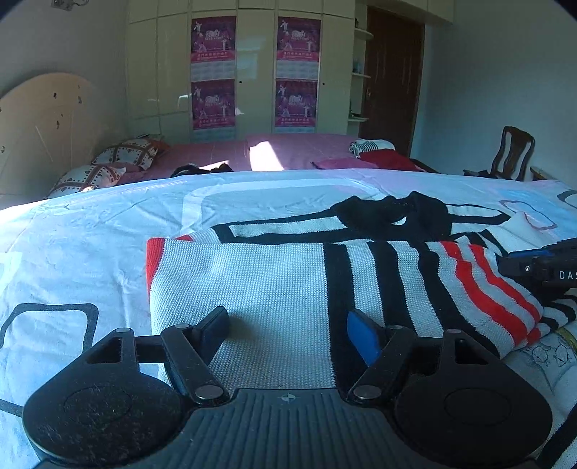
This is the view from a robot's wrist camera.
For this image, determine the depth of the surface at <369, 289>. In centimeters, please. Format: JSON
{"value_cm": 17}
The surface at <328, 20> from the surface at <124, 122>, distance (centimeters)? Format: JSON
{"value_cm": 200}
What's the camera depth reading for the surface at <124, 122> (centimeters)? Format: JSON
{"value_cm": 178}
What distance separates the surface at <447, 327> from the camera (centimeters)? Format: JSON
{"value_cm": 14}
